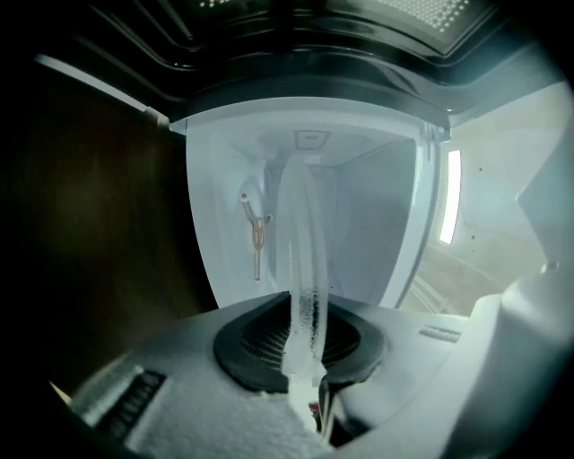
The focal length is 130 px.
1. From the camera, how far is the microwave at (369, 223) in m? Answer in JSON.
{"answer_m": 0.17}
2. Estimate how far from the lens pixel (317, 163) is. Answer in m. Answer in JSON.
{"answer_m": 0.30}
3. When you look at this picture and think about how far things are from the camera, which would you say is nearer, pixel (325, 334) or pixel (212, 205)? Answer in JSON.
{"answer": "pixel (325, 334)"}
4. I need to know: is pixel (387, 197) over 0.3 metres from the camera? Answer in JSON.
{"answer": false}
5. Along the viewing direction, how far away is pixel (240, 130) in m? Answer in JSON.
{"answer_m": 0.10}
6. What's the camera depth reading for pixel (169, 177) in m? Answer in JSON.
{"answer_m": 0.11}
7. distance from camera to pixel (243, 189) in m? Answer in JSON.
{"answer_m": 0.18}
